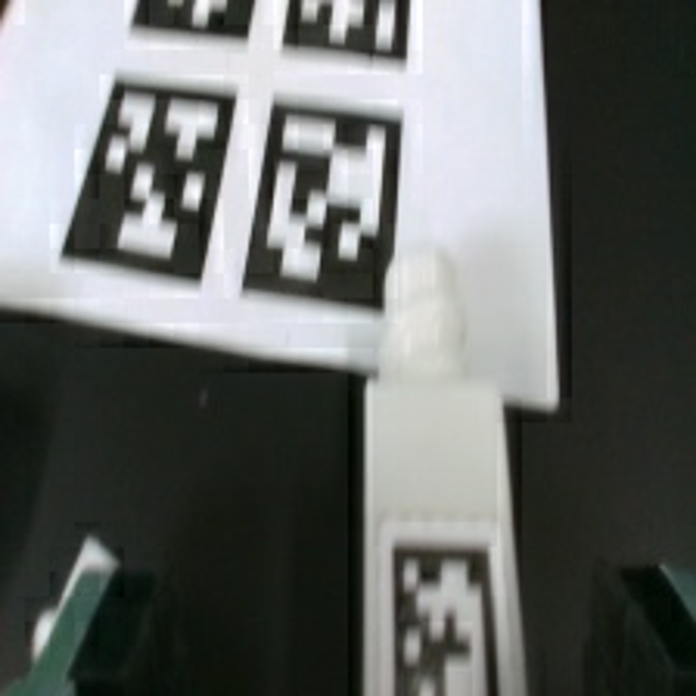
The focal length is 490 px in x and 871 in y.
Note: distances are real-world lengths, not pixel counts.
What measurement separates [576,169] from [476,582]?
0.345 ft

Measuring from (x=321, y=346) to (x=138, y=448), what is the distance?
0.055 m

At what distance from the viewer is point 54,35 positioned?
0.632ft

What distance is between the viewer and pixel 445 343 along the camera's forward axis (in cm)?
12.0

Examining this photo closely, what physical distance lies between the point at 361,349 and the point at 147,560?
6.8cm

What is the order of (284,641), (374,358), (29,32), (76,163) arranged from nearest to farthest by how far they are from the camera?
(284,641) → (374,358) → (76,163) → (29,32)

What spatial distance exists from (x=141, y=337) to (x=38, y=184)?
5.6 cm

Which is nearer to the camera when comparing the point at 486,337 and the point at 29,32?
the point at 486,337

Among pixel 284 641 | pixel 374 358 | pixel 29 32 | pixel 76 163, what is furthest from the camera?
pixel 29 32

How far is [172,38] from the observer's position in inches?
7.49

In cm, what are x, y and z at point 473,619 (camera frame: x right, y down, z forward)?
(2.4, 3.1, 9.6)

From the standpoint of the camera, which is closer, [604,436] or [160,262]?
[604,436]

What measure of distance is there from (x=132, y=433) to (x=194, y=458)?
19 millimetres

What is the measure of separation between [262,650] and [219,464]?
0.032 metres

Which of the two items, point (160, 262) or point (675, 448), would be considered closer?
point (675, 448)

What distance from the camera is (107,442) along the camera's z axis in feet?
0.465

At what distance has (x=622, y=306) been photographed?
152 mm

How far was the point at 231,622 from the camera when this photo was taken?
0.413 feet

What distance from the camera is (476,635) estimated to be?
0.096 meters

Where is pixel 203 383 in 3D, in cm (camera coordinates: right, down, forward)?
(-4.5, 0.7, 14.7)

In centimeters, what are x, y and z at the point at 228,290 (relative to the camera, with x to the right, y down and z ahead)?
(-4.0, -0.9, 15.6)

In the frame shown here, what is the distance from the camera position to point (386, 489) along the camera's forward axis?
105 mm

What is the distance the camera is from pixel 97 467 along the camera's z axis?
0.458 feet
